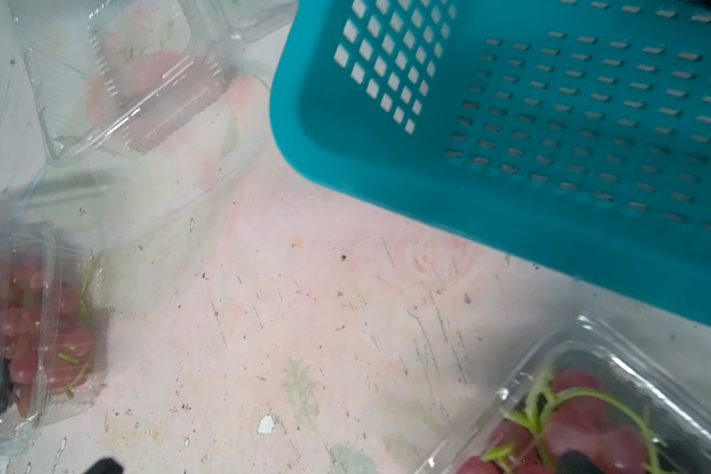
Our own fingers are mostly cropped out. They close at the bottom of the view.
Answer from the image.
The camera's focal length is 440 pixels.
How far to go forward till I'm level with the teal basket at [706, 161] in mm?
133 millimetres
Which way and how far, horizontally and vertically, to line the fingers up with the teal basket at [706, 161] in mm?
Right: 176 millimetres and up: 19 millimetres
